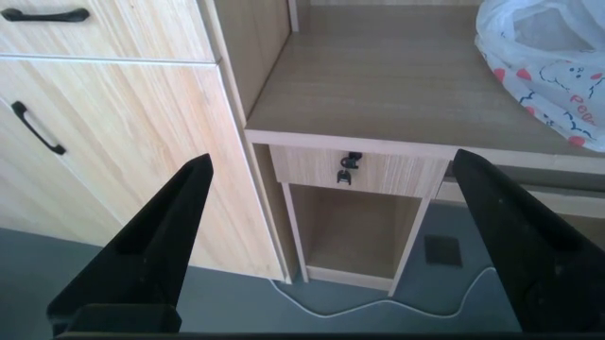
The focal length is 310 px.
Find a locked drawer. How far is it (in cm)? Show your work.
Position in the image: (388, 174)
Edge pixels: (273, 163), (441, 179)
Span in pixels = √((441 - 273)² + (179 - 163)²) = 169 px
Actual span ≈ 28.6 cm
Depth = focal length · actual span / span in pixels = 310 · 28.6 / 169 = 52.5 cm
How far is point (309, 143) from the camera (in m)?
0.478
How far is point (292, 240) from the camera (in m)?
0.870
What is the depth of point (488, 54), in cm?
50.6
